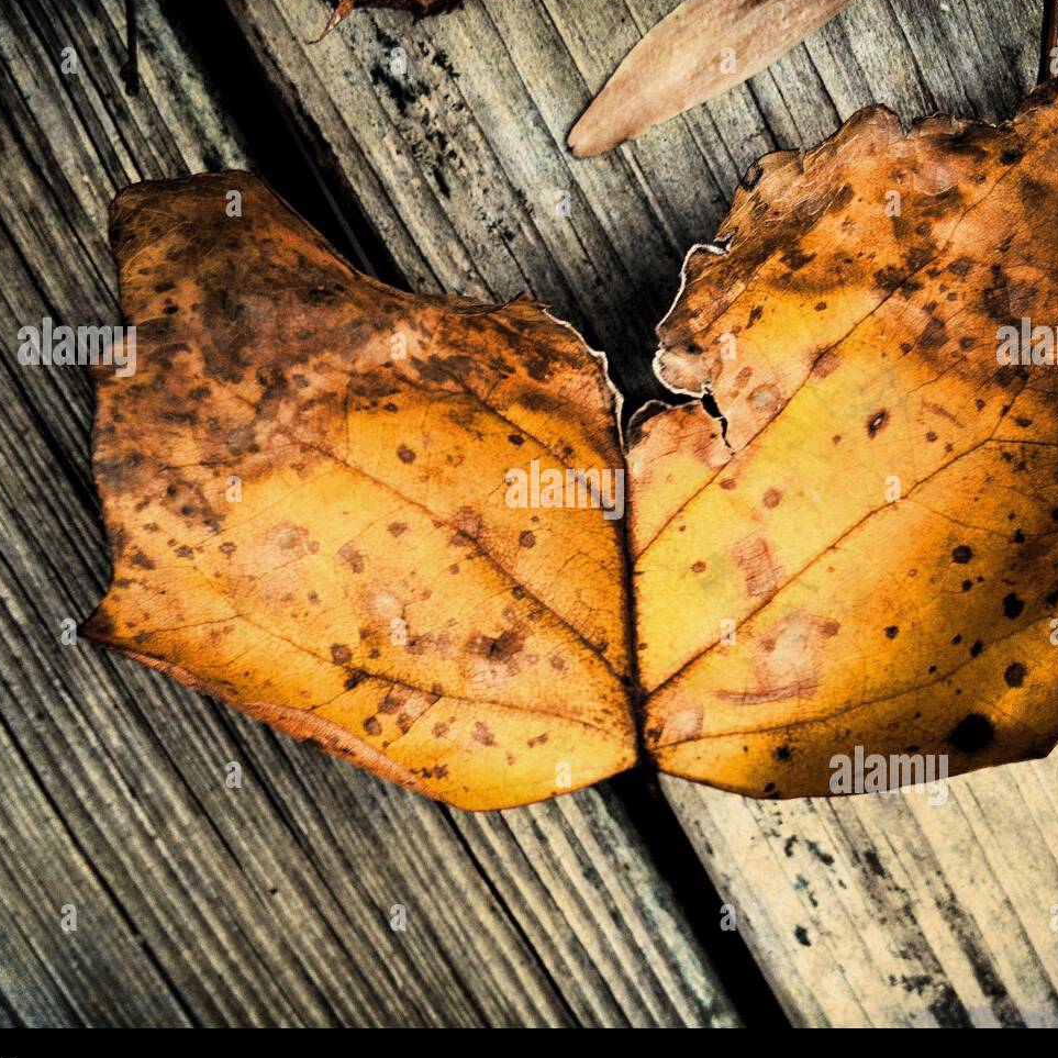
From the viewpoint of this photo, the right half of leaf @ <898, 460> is 13.0 centimeters away.
